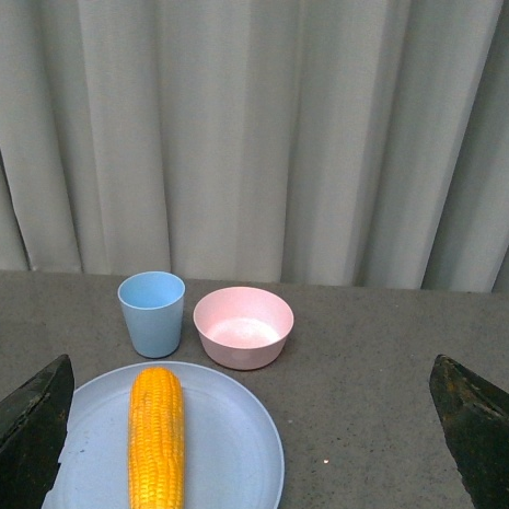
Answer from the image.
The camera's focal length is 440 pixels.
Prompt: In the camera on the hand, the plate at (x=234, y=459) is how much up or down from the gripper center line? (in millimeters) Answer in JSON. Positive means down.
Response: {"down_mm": 283}

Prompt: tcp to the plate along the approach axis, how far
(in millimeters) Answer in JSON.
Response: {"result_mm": 182}

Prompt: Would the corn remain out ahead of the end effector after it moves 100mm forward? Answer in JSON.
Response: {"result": true}

